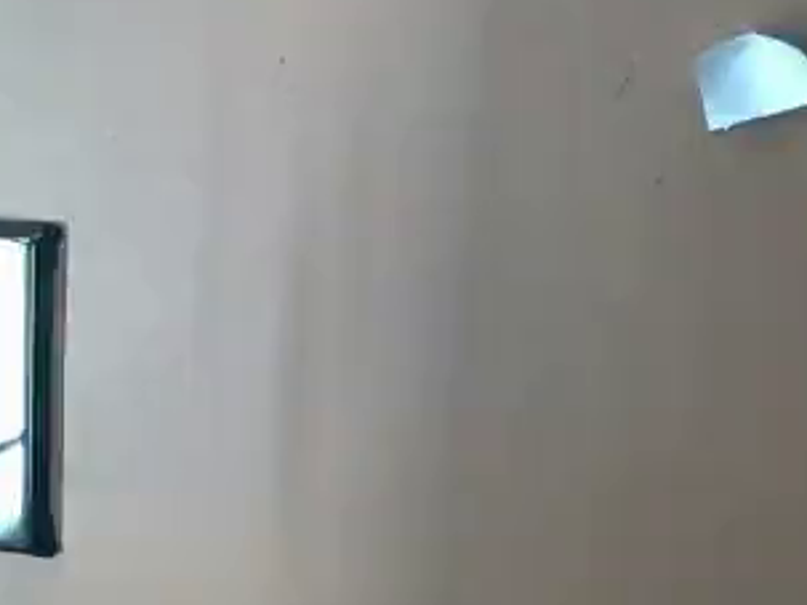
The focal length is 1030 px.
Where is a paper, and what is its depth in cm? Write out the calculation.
Pixel: (752, 75)
Opposite edges: (751, 32), (771, 115)
Apparent span = sqrt((771 - 751)^2 + (115 - 32)^2) = 85 px
Real span ≈ 4.6 cm
Distance = focal length * real span / apparent span = 1030 * 4.6 / 85 = 55.7 cm
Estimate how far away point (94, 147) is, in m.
0.60
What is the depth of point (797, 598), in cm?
62.9
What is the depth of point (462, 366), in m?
0.61
